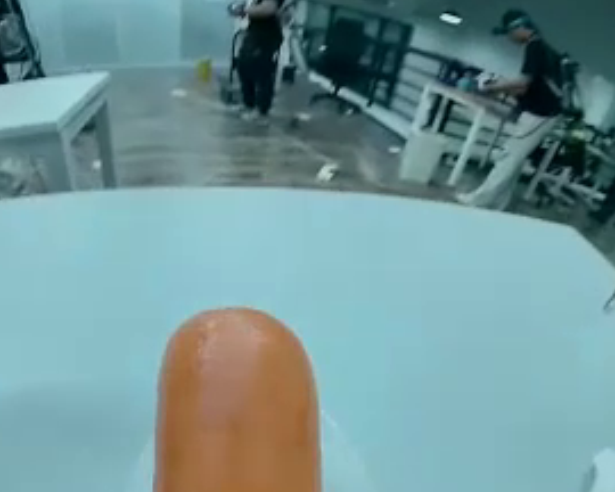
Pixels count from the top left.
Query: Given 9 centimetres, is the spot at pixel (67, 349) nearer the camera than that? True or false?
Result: False.
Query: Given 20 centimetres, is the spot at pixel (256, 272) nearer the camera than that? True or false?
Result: False.
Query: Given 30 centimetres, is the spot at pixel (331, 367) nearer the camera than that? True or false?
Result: True.
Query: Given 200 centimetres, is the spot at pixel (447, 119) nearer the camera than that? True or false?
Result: False.
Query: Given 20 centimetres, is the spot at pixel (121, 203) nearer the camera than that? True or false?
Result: False.
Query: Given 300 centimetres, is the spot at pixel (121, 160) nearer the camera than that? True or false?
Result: True.
